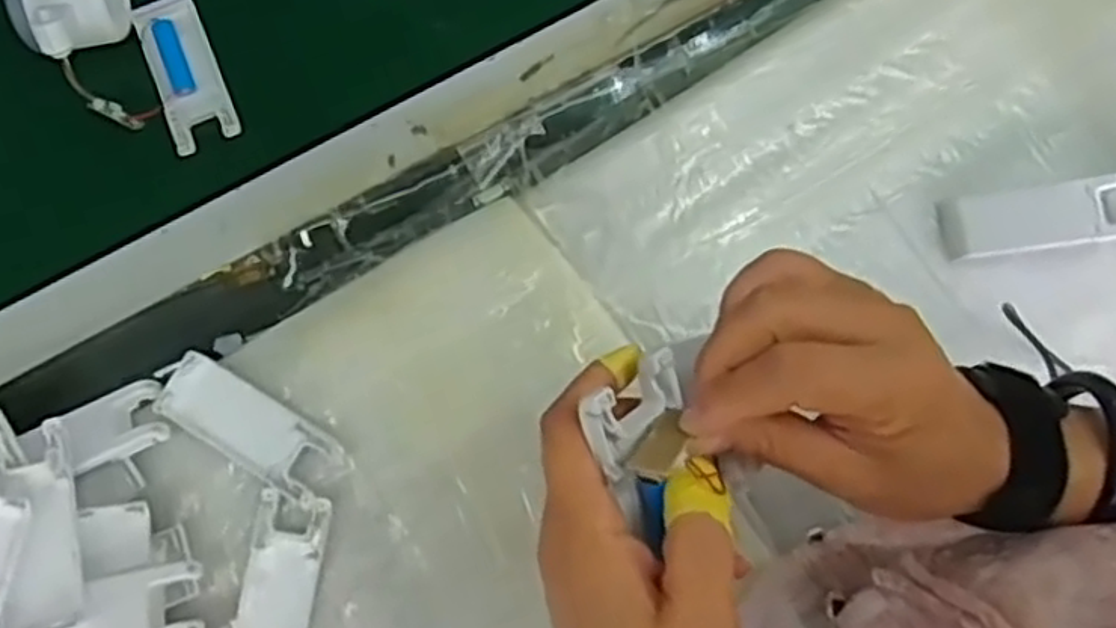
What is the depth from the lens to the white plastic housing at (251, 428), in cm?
50.7
